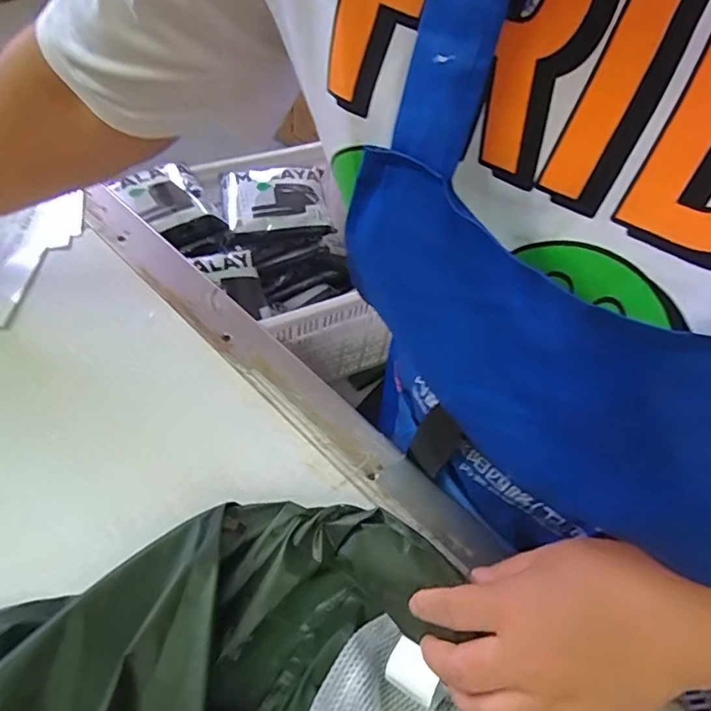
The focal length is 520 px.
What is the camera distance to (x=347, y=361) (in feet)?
4.780

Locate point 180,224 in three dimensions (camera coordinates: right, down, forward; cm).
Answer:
(-42.2, -31.6, 125.1)

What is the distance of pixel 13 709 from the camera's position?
25.9cm

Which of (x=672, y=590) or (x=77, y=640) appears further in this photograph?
(x=77, y=640)

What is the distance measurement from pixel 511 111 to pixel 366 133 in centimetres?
5.1

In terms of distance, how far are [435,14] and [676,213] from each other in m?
0.096

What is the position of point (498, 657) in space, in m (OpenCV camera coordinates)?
(0.069, 0.145, 0.250)

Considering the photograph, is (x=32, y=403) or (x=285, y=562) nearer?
(x=285, y=562)

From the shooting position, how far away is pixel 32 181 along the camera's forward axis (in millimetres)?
360

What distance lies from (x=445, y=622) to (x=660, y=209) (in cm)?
22.5

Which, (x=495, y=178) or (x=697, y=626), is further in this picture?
(x=697, y=626)

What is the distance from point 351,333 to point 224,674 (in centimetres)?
107.7

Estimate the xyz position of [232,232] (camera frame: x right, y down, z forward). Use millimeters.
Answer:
(-316, -316, 1332)

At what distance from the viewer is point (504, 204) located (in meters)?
0.181

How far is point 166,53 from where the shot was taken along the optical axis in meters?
0.265

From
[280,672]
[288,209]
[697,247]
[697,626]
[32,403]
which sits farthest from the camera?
[288,209]

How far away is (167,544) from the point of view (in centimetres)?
31.9

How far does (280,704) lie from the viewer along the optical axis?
12.28 inches

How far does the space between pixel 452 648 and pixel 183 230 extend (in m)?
1.179

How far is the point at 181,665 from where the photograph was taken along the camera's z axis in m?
0.284

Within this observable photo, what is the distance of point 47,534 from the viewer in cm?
36.9

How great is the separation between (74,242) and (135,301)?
0.122 metres

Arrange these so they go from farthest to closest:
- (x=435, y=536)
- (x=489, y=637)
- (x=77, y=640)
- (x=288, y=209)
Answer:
(x=288, y=209) → (x=435, y=536) → (x=77, y=640) → (x=489, y=637)
